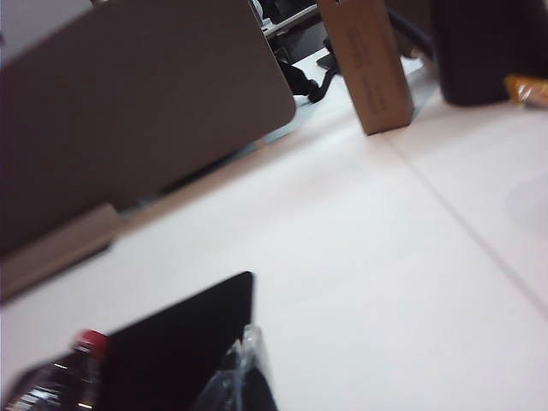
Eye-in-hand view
1. How far left/right must the TCP travel to sit in line with the bottle near (x=65, y=384)?
0.187 m to the left
2. vertical offset of the bottle near (x=65, y=384) from the tool axis in the gripper's frame?
0.241 m down
